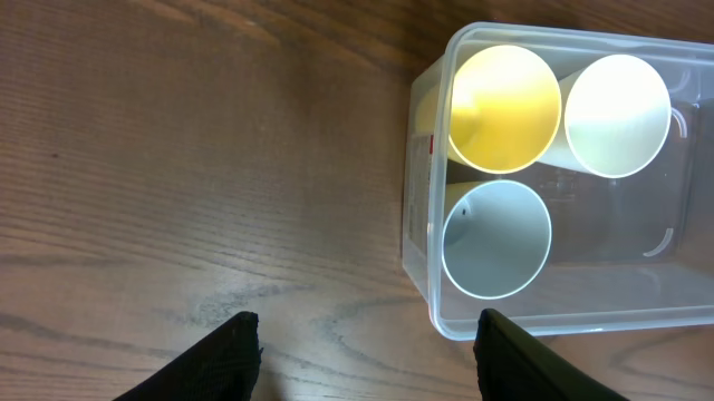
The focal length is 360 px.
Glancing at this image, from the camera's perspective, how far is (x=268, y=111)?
27.6 centimetres

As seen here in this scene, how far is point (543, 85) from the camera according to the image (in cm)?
24.1

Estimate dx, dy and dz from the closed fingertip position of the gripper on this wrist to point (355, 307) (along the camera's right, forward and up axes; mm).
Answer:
(-4, 215, -58)

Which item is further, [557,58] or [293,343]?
[293,343]

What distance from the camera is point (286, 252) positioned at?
292 mm

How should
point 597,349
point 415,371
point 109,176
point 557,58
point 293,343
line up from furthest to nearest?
point 597,349
point 415,371
point 293,343
point 109,176
point 557,58

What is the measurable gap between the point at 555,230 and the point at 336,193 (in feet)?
0.685

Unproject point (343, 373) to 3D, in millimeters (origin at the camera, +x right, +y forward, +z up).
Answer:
(-16, 316, -151)

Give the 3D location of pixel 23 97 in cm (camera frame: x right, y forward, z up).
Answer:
(-22.8, 24.3, 7.0)

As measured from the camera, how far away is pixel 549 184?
0.331 metres

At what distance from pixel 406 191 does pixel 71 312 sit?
10.72 inches

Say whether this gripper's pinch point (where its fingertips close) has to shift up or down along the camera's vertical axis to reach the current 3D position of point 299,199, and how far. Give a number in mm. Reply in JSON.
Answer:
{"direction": "up", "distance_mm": 35}

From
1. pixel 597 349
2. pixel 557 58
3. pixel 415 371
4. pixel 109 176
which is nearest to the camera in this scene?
pixel 557 58

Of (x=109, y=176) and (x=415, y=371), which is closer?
(x=109, y=176)

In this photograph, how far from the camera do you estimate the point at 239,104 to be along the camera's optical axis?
0.888 ft

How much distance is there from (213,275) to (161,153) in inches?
3.96

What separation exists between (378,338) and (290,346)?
76mm

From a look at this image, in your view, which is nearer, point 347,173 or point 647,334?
point 347,173

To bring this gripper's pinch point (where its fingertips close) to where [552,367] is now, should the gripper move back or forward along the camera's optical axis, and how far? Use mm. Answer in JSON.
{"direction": "back", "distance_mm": 29}

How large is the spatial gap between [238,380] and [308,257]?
8.29 inches

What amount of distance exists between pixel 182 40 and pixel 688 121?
46.0 cm

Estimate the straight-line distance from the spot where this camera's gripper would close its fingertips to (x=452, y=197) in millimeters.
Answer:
177

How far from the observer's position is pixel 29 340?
0.864ft

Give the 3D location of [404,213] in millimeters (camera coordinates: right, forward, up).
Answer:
(37, 308, -10)

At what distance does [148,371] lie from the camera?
0.283 meters

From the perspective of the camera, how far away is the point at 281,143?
0.280 m

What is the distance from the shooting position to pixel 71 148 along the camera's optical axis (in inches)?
9.94
